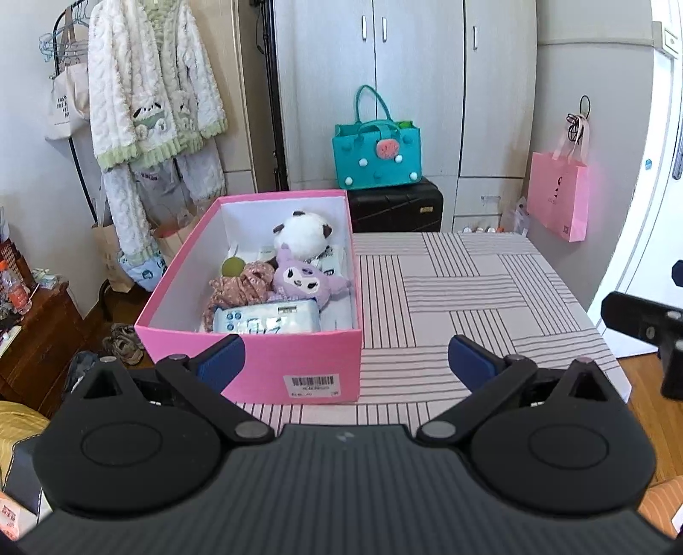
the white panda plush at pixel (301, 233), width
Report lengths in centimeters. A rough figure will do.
8 cm, roughly.
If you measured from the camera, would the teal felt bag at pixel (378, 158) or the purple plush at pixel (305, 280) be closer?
The purple plush is closer to the camera.
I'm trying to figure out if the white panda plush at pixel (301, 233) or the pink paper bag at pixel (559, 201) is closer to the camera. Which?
The white panda plush is the nearer one.
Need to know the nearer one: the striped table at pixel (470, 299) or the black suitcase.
That's the striped table.
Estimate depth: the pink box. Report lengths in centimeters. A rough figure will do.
Around 26 cm.
